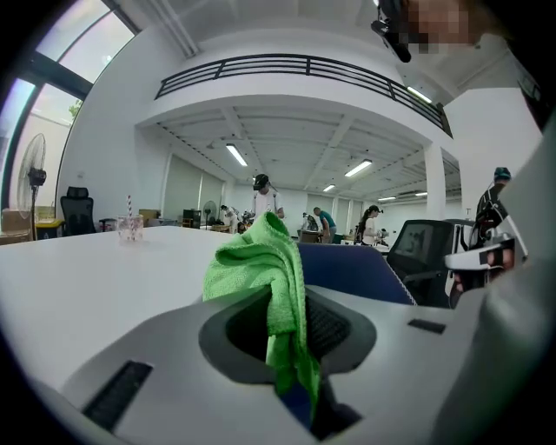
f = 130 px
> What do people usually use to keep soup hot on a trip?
A thermos flask
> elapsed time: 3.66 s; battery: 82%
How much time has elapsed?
The elapsed time is 3.66 seconds.
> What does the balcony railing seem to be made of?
Dark painted metal
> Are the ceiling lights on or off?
The ceiling lights are on.
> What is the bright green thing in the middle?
A cloth
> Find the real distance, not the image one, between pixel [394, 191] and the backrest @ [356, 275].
6.55 m.
